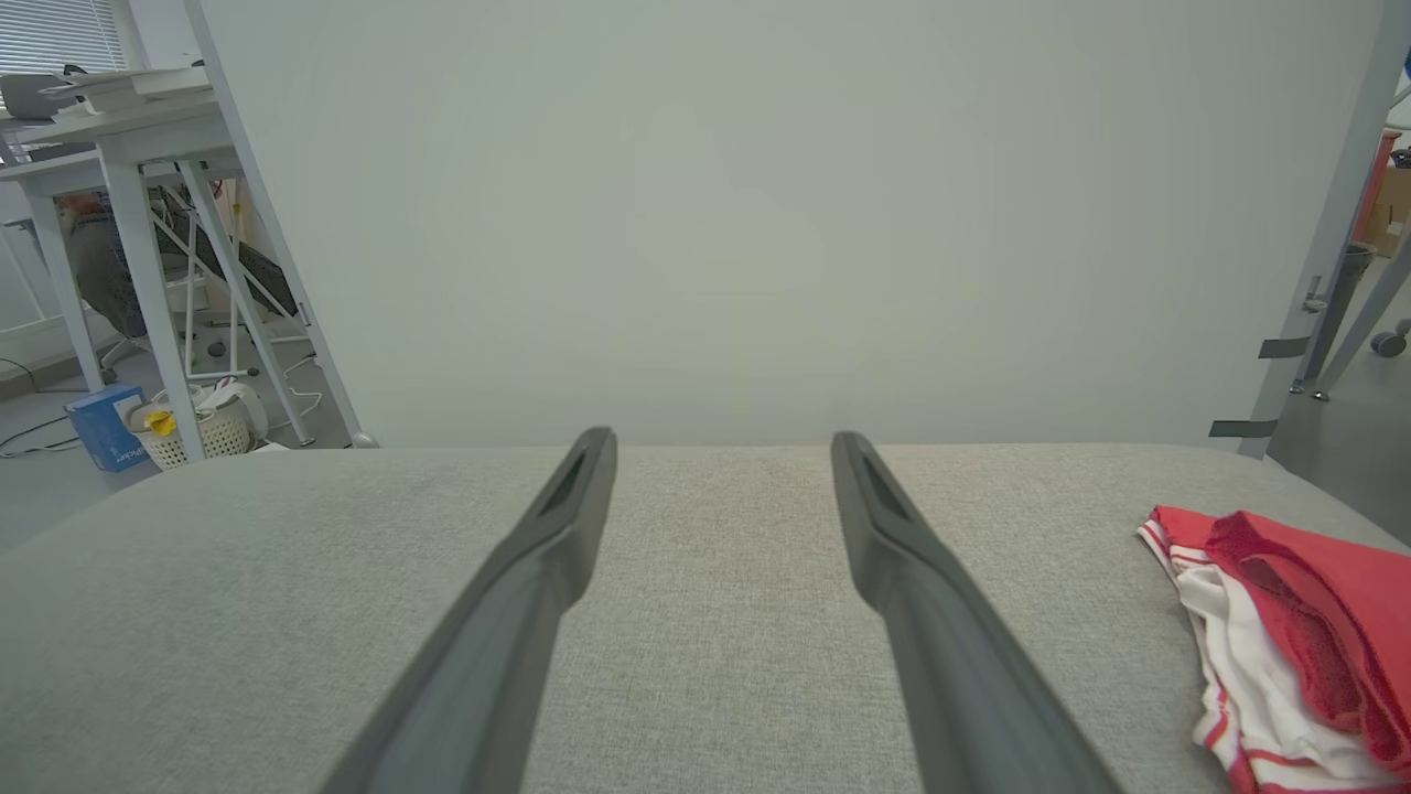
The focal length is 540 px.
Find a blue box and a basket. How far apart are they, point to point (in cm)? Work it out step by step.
Blue box: at (95, 411), depth ~ 122.6 cm
Basket: at (223, 426), depth ~ 120.7 cm
Offset in the image plane ~ 35.5 cm
Depth offset = 122.6 - 120.7 = 1.9 cm
Distance = sqrt(offset in the image plane**2 + depth offset**2) = sqrt(35.5**2 + 1.9**2) = 35.6 cm
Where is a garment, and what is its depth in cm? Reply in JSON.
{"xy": [1285, 742], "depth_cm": 19.1}
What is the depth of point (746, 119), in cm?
51.5
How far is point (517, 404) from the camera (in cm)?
71.8
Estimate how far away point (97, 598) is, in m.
0.330
